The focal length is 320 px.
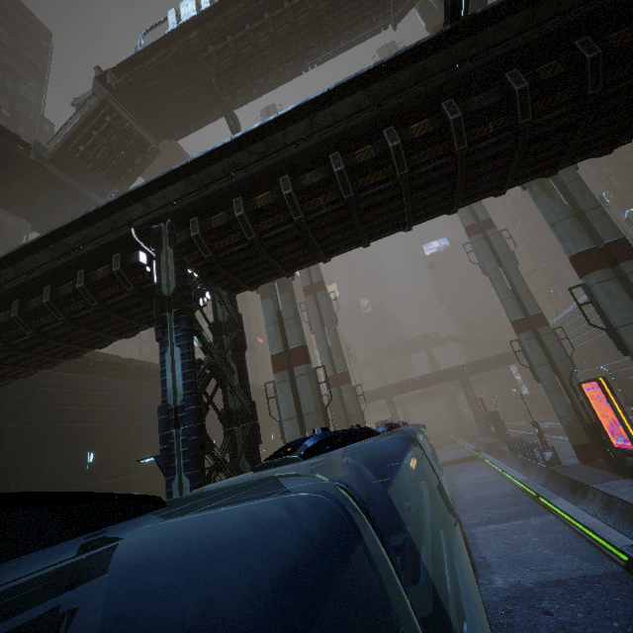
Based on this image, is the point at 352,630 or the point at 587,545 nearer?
the point at 352,630

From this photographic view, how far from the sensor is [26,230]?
32.0 m

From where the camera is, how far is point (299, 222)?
315 inches

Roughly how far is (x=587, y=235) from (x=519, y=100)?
1125cm

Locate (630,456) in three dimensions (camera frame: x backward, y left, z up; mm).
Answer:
(-15930, -15805, -7044)

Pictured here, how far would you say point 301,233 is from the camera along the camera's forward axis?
8594mm

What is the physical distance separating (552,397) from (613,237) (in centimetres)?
1247

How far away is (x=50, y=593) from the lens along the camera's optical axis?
14336mm

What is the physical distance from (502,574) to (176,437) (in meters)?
13.6

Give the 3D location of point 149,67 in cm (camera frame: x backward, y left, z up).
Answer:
(-2045, 1077, 1607)

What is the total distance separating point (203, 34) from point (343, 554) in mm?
26821

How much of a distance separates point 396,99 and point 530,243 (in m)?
77.9

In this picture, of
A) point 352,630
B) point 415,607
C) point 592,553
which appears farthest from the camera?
point 592,553

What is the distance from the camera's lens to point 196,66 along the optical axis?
2077cm

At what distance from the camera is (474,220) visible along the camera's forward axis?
27328mm

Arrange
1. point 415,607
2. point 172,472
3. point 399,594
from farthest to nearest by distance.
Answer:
point 172,472
point 415,607
point 399,594

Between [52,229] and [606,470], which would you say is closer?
[52,229]

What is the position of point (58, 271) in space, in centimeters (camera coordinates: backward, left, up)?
(-952, 775, 135)

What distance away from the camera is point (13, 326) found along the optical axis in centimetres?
1011

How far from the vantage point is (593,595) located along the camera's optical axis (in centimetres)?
972

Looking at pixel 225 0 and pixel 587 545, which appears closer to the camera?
pixel 587 545

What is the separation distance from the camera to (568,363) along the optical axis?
22188 mm

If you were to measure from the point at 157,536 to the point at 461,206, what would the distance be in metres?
10.1
